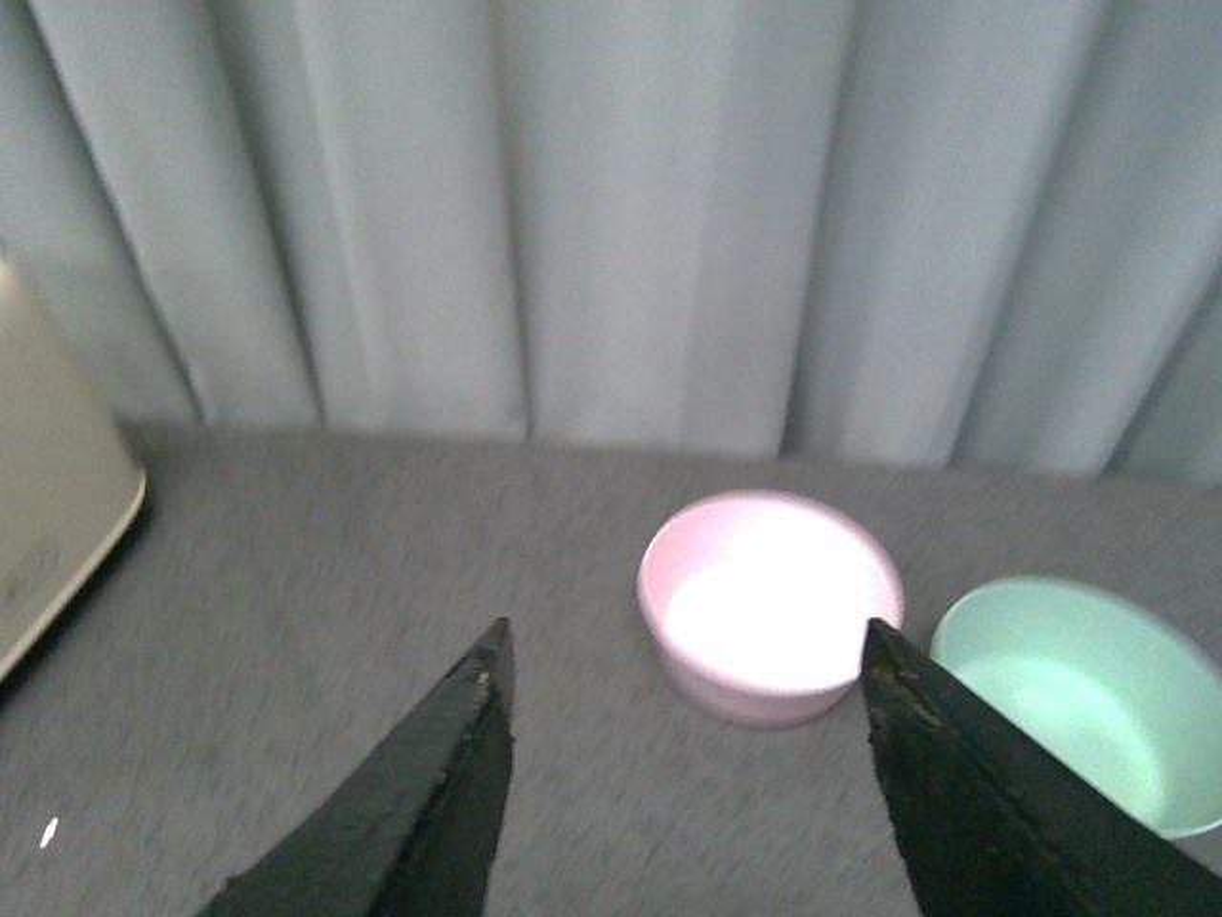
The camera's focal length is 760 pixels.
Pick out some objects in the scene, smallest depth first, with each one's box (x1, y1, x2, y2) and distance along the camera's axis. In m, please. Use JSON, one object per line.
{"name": "green bowl", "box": [932, 579, 1222, 839], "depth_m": 0.347}
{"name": "gray curtain", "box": [0, 0, 1222, 483], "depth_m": 0.409}
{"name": "pink bowl", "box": [638, 491, 903, 726], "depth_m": 0.410}

